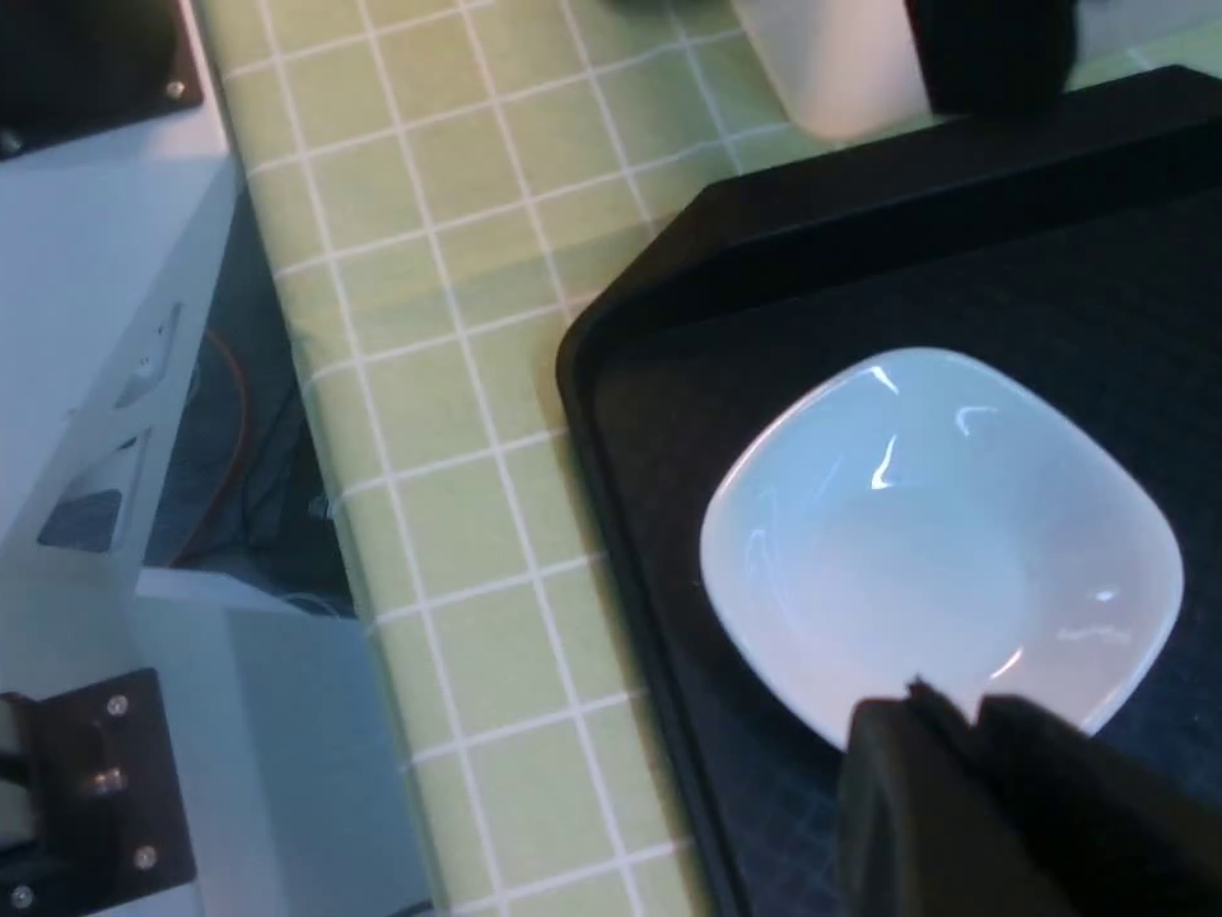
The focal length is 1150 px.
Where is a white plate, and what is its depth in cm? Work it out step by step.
Location: (938, 545)
Opposite edges: (772, 425), (1106, 720)
Apparent size = sqrt((1106 - 772)^2 + (720 - 425)^2) = 446 px
Actual size ≈ 13.2 cm
Depth = focal length * actual size / apparent size = 1150 * 13.2 / 446 = 34.0 cm
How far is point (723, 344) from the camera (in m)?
0.415
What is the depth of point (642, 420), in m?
0.408
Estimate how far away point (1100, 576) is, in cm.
34.4
